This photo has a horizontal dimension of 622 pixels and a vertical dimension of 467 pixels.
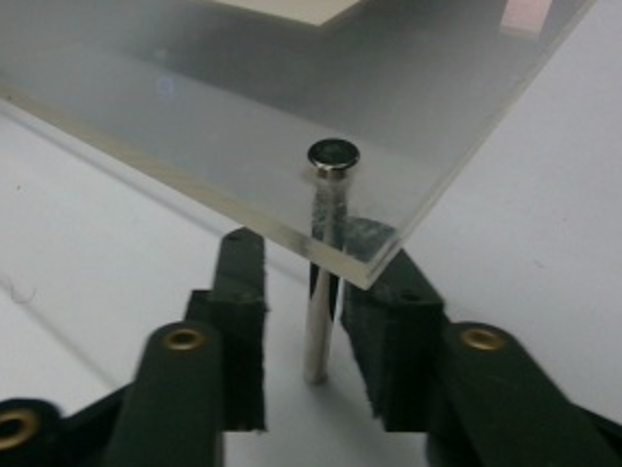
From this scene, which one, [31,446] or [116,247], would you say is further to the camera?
[116,247]

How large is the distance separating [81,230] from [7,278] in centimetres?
2.9

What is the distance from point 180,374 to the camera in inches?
2.37

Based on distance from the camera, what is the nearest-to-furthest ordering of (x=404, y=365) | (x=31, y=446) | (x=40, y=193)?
(x=31, y=446) → (x=404, y=365) → (x=40, y=193)

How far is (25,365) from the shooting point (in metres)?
0.132

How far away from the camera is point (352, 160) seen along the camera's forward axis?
0.064 metres

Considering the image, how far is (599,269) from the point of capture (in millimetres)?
134

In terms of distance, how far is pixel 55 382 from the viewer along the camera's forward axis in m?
0.128

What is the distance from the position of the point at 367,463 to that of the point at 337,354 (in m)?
0.027

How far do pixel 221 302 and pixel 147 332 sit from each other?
74 millimetres

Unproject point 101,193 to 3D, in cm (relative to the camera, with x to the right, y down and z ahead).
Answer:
(-7.9, -1.5, 17.2)

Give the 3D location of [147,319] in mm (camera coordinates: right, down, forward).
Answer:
(-49, 26, 137)

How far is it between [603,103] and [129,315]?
171 mm

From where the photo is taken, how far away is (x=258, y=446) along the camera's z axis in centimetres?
11.4

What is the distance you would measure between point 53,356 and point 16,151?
107 millimetres

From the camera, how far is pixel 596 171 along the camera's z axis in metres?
0.153

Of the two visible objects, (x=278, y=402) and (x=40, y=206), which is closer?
(x=278, y=402)

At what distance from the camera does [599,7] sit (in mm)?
203

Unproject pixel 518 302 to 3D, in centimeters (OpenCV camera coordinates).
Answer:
(5.4, 1.8, 13.0)

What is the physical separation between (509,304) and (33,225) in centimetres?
15.9

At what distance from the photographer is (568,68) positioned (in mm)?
183

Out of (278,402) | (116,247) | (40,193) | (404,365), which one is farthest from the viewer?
(40,193)

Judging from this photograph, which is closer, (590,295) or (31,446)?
(31,446)
